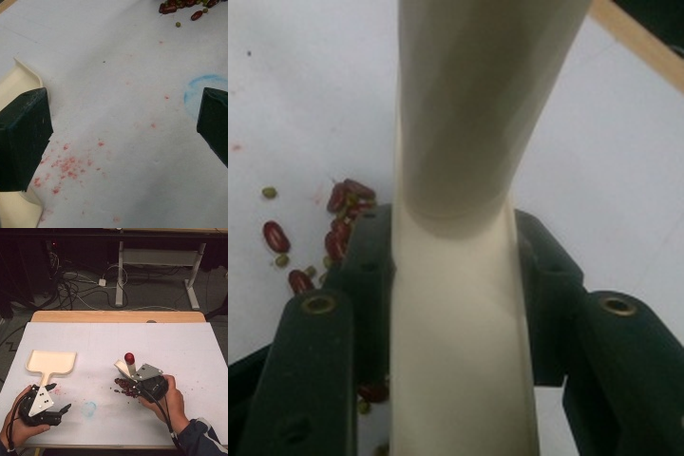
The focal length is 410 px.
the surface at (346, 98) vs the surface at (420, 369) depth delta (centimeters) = 14
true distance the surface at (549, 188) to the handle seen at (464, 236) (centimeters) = 16
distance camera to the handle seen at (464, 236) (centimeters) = 9
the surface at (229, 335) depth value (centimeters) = 14
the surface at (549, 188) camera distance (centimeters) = 24
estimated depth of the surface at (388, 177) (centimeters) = 20
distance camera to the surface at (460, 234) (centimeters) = 9
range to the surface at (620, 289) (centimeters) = 22
